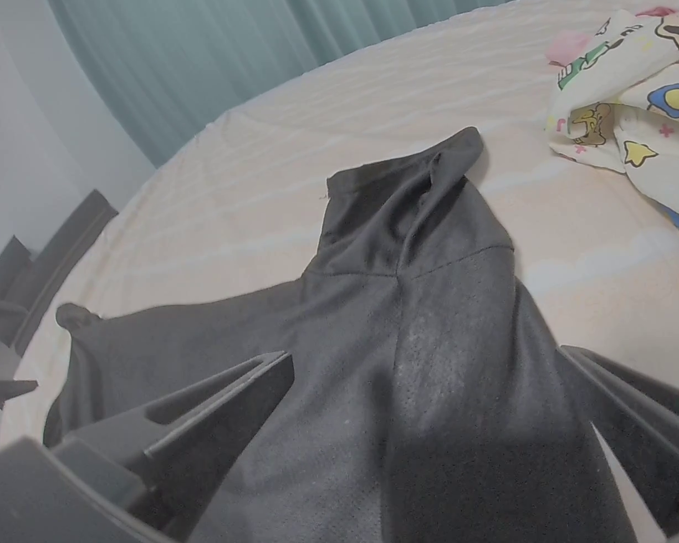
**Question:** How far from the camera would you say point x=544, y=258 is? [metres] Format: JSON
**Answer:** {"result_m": 0.115}

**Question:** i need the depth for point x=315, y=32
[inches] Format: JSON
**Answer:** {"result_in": 42.4}

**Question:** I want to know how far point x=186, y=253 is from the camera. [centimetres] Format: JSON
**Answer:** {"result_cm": 33.5}

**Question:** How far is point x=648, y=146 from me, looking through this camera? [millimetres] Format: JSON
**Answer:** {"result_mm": 89}

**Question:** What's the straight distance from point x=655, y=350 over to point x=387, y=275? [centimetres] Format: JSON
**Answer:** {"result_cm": 13.0}

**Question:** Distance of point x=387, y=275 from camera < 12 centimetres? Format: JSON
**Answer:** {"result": false}

